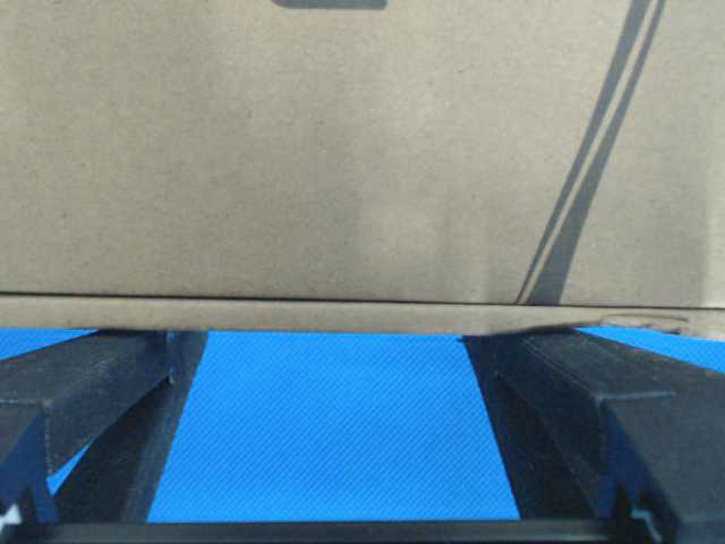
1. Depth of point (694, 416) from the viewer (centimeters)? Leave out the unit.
9.1
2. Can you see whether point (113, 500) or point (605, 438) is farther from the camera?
point (113, 500)
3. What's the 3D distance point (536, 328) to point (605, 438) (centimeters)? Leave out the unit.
3.4
